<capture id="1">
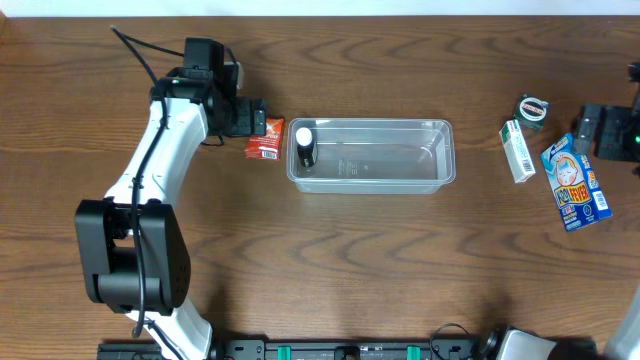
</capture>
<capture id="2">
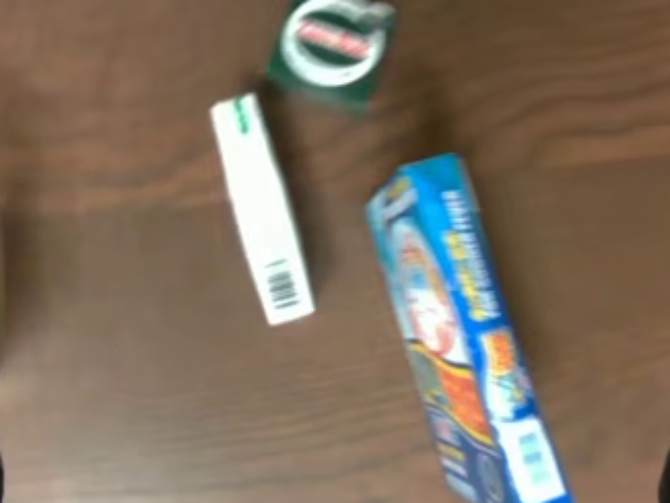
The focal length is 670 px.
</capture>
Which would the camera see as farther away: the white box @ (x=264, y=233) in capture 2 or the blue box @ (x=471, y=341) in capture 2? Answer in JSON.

{"value": "white box"}

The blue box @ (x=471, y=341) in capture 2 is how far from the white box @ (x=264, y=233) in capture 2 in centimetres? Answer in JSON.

{"value_cm": 12.0}

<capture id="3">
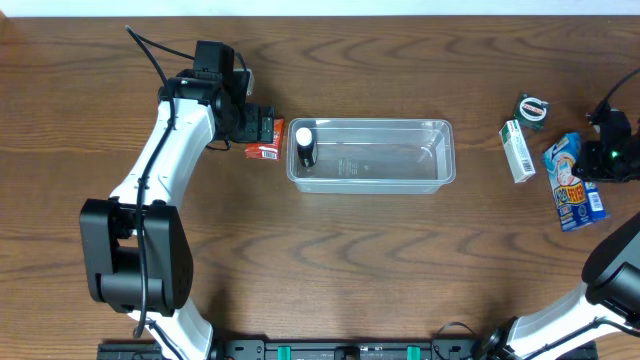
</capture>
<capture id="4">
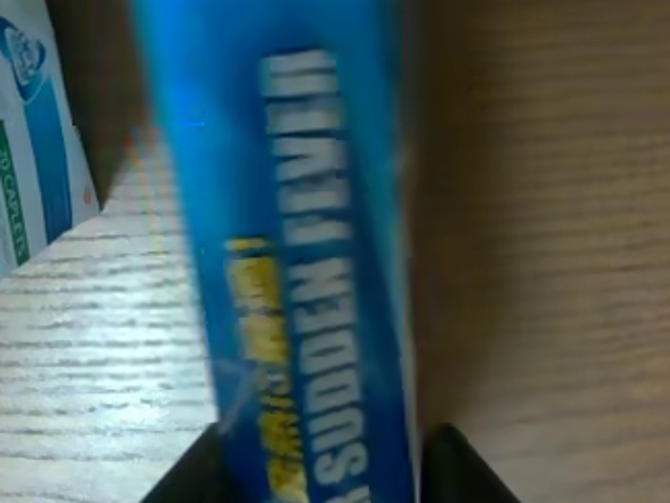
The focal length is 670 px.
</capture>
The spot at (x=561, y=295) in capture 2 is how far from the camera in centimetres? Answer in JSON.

{"value_cm": 40.4}

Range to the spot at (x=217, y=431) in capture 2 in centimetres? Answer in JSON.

{"value_cm": 38.6}

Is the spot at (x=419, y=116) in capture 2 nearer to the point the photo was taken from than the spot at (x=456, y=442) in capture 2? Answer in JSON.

{"value": false}

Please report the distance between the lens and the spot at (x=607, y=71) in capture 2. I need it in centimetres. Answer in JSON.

{"value_cm": 42.0}

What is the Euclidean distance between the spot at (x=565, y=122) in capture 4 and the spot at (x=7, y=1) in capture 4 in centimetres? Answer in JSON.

{"value_cm": 13.0}

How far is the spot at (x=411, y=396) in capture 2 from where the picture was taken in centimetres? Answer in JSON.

{"value_cm": 39.3}

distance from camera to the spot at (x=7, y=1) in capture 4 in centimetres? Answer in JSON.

{"value_cm": 13.8}

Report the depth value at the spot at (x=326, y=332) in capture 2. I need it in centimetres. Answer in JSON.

{"value_cm": 39.4}

